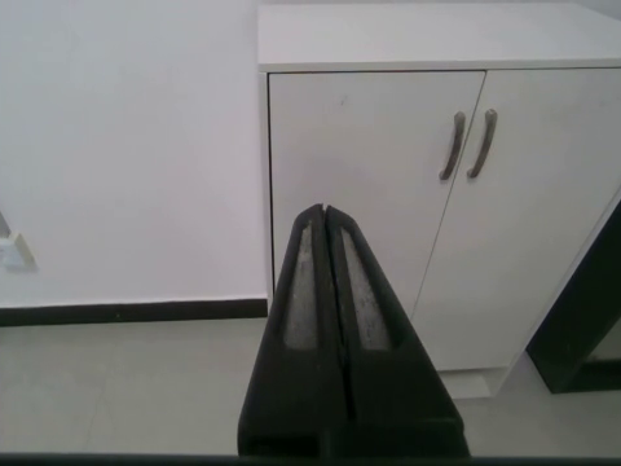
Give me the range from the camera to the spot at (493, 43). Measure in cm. Approximately 52.3 cm
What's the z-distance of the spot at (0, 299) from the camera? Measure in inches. Approximately 41.0 in
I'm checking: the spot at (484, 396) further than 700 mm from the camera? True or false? True
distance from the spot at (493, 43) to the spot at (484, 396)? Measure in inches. Approximately 32.3 in
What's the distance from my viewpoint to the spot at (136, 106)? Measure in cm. Approximately 75.9 cm
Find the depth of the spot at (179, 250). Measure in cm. Approximately 99.1 cm
